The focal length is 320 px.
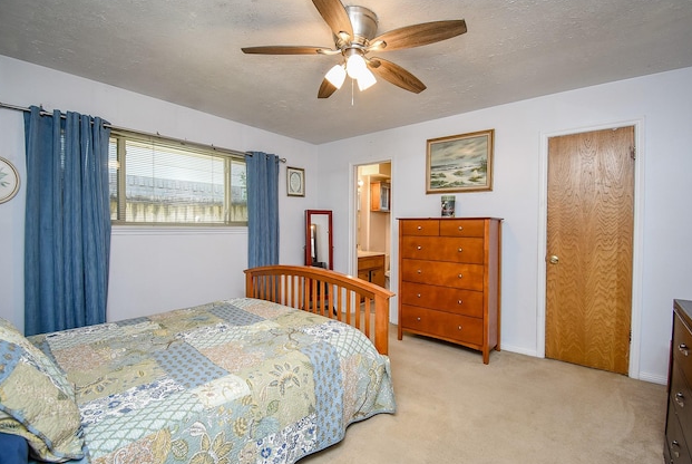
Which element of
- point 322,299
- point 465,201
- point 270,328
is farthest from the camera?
point 465,201

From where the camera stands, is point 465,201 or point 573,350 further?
point 465,201

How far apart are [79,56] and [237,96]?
1.13m

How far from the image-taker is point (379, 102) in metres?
3.13

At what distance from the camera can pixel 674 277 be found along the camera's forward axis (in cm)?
245

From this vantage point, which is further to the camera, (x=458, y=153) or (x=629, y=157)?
(x=458, y=153)

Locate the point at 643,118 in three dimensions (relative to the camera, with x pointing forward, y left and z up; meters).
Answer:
(2.54, -2.35, 0.89)

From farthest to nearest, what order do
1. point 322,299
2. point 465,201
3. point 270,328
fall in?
point 465,201 > point 322,299 > point 270,328

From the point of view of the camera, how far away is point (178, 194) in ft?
10.9

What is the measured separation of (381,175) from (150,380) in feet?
17.1

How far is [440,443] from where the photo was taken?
1825 mm

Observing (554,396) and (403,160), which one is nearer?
(554,396)

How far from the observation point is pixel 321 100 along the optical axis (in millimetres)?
3100

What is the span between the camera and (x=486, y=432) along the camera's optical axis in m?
1.93

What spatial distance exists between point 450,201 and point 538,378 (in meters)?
1.77

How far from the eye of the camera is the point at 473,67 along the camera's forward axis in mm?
2431

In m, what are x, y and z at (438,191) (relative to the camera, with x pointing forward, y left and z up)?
(3.62, -1.04, 0.46)

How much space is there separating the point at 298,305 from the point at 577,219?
2.59 meters

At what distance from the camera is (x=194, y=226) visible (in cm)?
342

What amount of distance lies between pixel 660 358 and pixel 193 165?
4.51m

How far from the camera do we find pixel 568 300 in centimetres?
290

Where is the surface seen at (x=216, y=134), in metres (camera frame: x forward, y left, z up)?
(3.61, 1.43, 1.08)

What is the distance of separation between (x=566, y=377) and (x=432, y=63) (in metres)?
2.70
